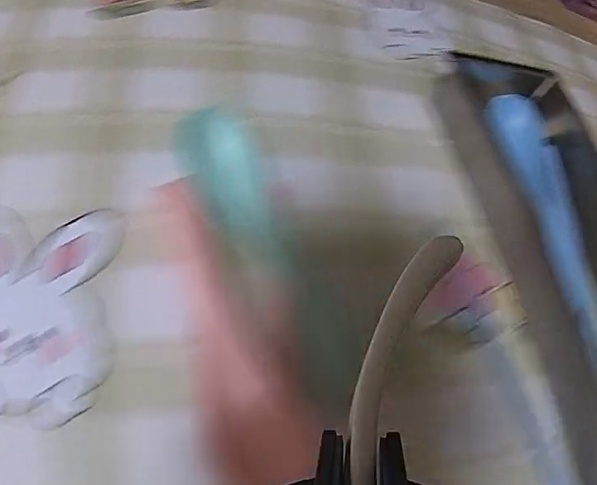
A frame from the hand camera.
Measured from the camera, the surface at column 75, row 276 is 20.0 cm away.
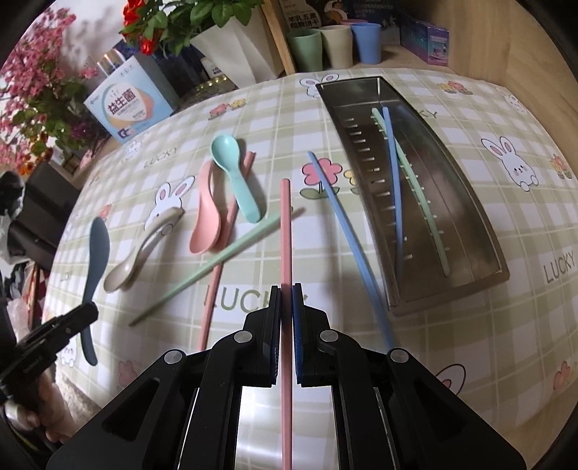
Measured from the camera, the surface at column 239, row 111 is 33.4 cm away.
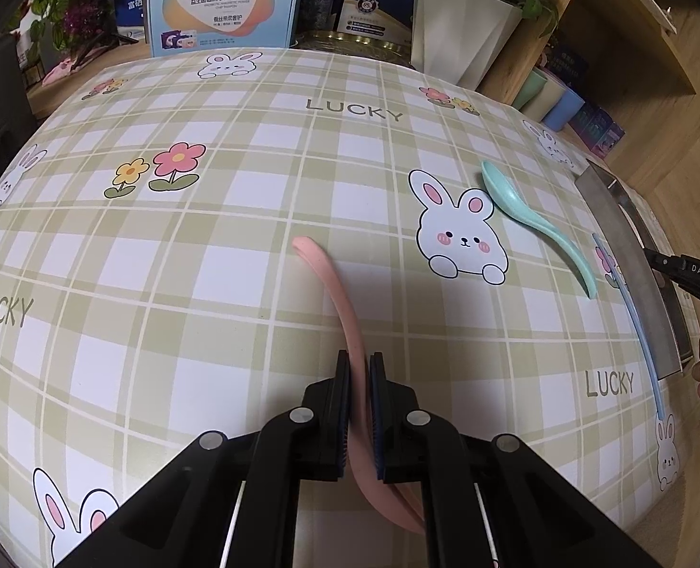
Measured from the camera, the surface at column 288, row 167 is 18.4 cm away.
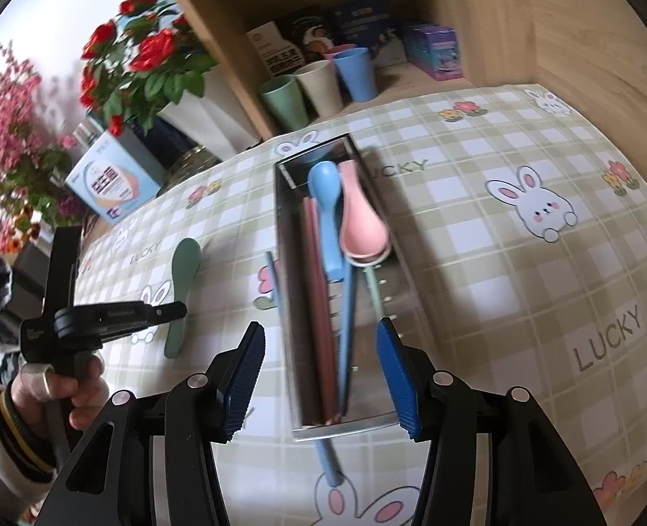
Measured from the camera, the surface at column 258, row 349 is 10.8 cm away.
